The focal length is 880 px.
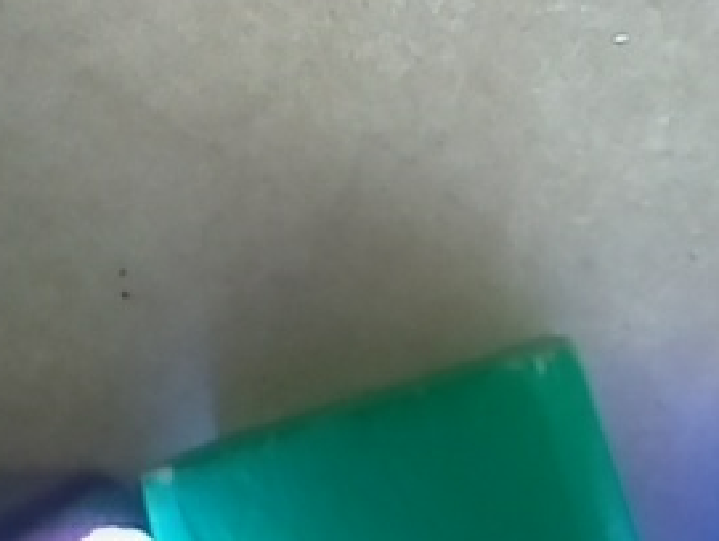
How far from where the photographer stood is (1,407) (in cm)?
7.0

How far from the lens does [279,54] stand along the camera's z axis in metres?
0.07

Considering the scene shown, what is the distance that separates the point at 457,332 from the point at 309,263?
13 mm

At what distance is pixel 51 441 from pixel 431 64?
0.04 meters

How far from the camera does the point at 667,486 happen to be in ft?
0.22

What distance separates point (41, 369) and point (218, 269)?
16mm

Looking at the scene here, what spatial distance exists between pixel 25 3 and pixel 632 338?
0.05m

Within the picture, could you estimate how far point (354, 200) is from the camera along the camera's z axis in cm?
6.7

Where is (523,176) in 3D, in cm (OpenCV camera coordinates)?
(1.2, -0.7, 6.6)

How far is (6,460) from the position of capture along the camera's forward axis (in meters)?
0.07

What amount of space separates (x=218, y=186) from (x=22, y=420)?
23 mm

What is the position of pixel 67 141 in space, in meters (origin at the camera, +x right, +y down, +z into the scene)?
(-0.022, -0.010, 0.068)

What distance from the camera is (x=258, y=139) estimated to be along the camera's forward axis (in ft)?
0.22

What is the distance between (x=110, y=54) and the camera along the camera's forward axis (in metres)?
0.07

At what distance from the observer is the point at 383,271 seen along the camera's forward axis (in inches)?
2.66

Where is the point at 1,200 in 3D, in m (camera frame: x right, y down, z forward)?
(-0.027, -0.005, 0.068)

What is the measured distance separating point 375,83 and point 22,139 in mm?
27

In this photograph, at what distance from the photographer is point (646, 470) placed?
6.8 cm
